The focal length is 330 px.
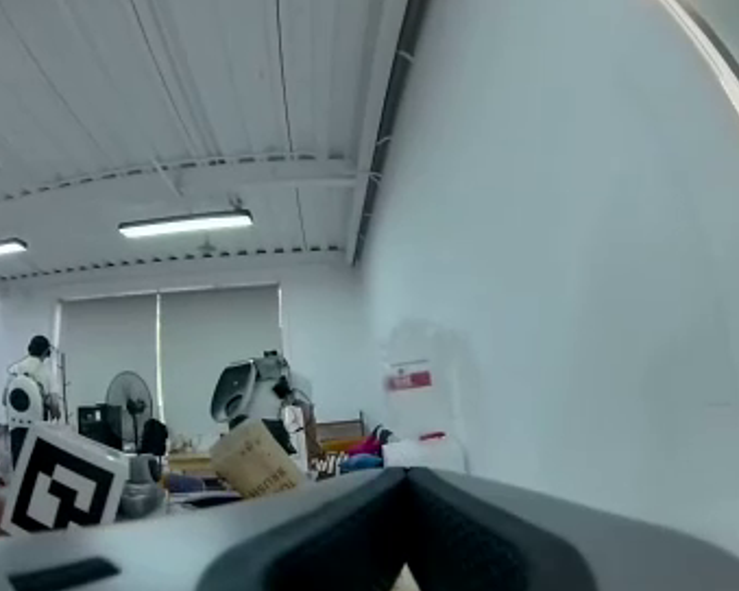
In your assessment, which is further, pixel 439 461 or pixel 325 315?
pixel 325 315

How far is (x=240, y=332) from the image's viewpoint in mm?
4331

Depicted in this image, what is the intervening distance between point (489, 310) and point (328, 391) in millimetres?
3663

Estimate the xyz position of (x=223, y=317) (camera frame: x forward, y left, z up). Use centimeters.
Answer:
(433.4, 198.7, -29.0)

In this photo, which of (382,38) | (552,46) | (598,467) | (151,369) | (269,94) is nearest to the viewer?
(598,467)

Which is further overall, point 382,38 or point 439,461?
point 382,38

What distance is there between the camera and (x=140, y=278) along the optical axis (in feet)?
13.921

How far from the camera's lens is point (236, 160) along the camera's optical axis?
2617mm

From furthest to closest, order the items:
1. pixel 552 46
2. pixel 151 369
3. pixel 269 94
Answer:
pixel 151 369 → pixel 269 94 → pixel 552 46

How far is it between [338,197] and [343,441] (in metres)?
2.751

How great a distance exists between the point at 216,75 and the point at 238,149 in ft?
2.440

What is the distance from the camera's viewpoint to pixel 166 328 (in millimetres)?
4207

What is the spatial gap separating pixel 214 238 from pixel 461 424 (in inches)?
148.17

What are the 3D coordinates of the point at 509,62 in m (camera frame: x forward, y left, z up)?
(0.754, -0.373, 0.655)

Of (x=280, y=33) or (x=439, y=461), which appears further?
(x=280, y=33)

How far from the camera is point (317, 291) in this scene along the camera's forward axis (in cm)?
452.1

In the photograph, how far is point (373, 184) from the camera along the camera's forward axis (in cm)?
297.1

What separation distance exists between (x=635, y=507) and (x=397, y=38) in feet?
6.809

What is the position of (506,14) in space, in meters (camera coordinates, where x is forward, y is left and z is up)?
(0.721, -0.370, 0.809)

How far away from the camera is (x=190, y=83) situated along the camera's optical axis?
5.932 ft

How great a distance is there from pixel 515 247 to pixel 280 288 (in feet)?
13.088

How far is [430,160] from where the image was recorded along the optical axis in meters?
1.458

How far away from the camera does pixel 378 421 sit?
11.759 ft
